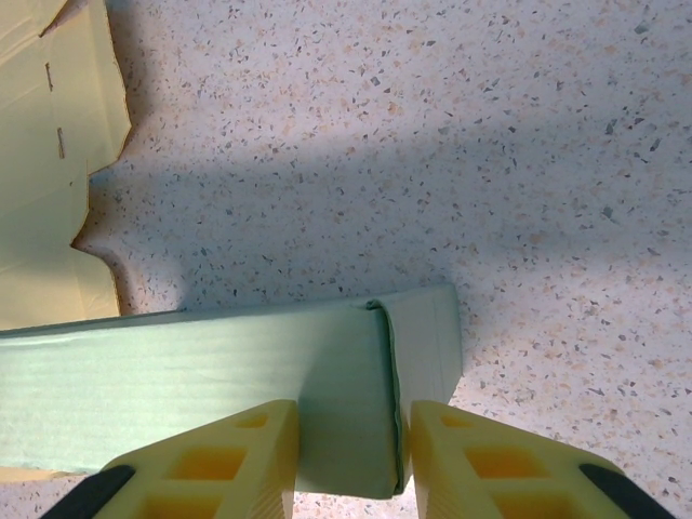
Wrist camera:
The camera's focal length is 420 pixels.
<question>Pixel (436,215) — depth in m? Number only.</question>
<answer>0.183</answer>
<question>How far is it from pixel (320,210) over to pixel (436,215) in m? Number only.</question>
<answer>0.055</answer>
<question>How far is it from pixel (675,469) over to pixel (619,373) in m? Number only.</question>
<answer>0.037</answer>
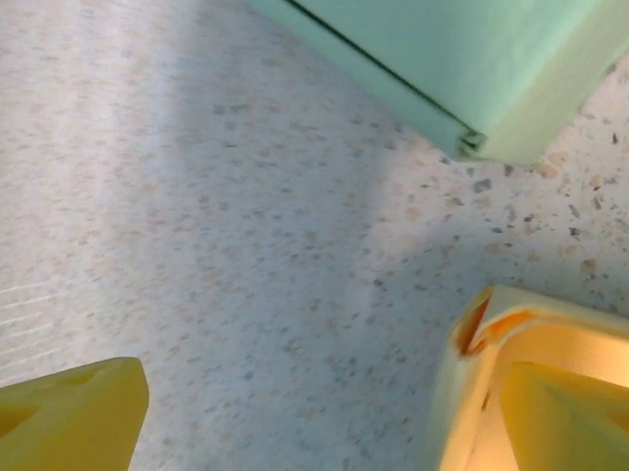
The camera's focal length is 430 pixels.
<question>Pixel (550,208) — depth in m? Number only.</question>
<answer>0.107</answer>
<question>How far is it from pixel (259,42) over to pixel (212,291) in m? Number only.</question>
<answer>0.103</answer>
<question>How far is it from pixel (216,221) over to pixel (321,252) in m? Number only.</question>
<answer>0.053</answer>
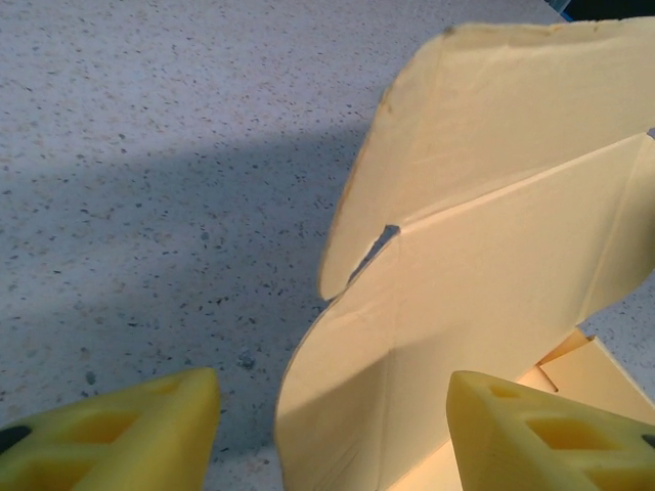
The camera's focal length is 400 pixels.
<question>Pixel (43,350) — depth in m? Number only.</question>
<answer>0.163</answer>
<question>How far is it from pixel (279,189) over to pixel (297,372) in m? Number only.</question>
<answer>0.180</answer>
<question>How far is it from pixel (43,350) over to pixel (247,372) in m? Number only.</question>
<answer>0.084</answer>
